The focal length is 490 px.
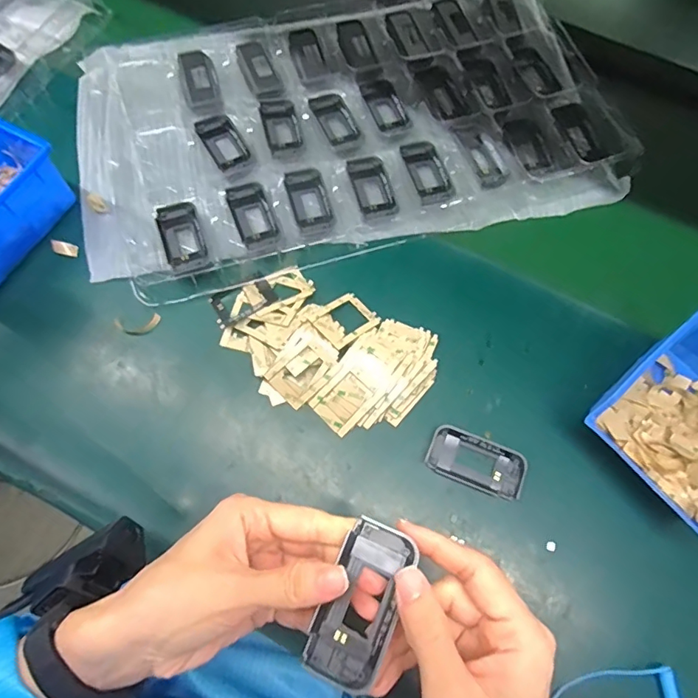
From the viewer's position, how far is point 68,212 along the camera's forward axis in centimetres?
46.6

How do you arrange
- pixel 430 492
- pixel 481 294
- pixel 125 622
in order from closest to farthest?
pixel 125 622 < pixel 430 492 < pixel 481 294

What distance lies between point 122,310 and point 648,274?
1.646 feet

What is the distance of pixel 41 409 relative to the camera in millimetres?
410

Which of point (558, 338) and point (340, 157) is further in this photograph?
point (340, 157)

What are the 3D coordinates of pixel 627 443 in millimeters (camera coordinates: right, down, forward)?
(217, 73, 385)

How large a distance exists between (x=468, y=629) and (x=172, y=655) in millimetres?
149

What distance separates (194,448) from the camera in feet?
1.296

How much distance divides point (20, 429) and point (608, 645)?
0.486m

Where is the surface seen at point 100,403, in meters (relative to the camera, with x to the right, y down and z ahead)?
(-0.207, 0.046, 0.409)

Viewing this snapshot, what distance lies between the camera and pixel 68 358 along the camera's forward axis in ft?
1.397

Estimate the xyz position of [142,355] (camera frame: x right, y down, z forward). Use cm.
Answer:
(-17.8, 0.5, 42.2)

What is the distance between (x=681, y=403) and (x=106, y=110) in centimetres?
60.3

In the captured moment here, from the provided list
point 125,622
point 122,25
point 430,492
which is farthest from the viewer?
point 122,25

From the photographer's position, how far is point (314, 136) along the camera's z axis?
1.642 feet

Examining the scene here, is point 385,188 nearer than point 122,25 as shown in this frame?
Yes

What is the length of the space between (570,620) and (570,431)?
13.9 centimetres

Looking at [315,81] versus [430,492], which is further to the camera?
[315,81]

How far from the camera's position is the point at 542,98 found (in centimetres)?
52.8

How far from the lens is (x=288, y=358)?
40.5 centimetres

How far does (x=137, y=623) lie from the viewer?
23.3 centimetres

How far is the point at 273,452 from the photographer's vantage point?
1.301 feet

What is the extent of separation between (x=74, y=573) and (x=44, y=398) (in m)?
0.192
